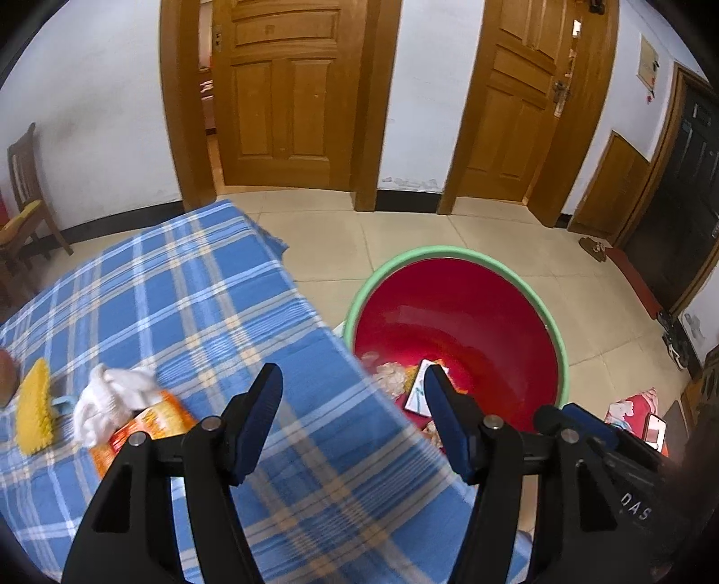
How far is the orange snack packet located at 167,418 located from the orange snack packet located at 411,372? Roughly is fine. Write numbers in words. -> thirty-nine centimetres
